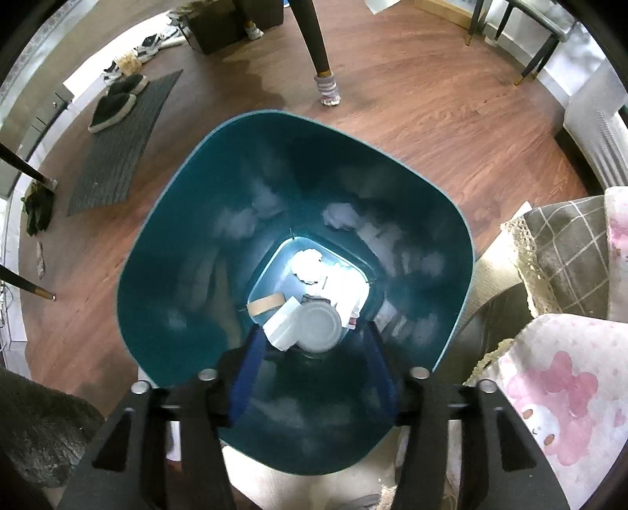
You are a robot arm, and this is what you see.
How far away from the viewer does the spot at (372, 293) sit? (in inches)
15.6 in

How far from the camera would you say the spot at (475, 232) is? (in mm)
423 mm

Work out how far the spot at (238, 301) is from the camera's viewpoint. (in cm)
38.9 cm

